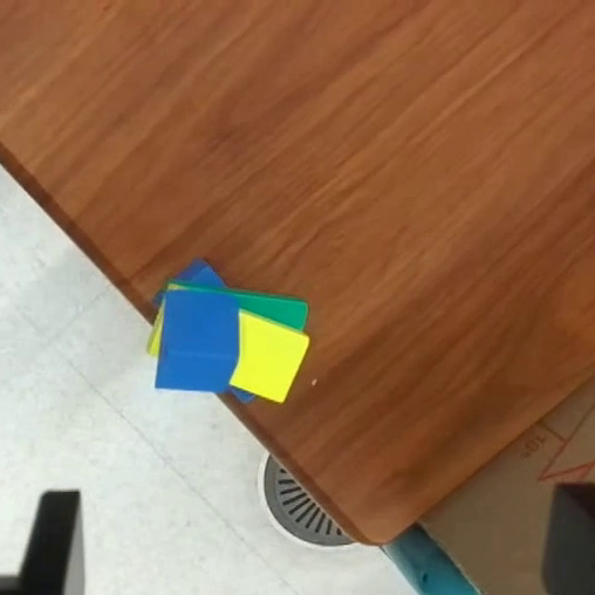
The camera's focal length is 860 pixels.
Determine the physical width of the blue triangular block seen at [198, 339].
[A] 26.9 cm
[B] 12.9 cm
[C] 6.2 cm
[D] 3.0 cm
D
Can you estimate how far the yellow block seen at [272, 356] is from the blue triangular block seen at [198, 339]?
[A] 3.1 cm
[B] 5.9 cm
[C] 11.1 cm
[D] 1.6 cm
A
